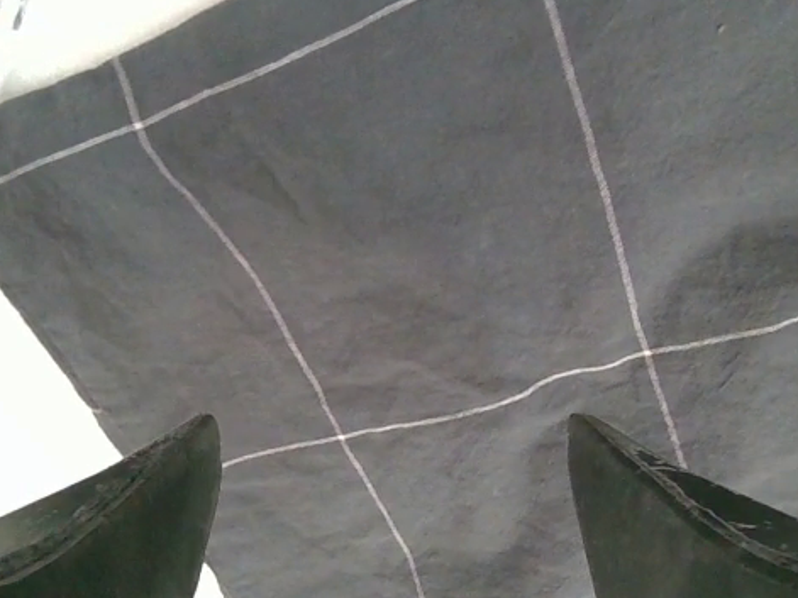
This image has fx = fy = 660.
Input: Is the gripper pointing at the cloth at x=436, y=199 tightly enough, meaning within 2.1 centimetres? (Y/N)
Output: N
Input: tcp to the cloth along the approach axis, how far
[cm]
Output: 3.8 centimetres
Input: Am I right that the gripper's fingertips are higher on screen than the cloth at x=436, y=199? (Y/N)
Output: N
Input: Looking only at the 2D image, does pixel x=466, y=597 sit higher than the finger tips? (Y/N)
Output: N
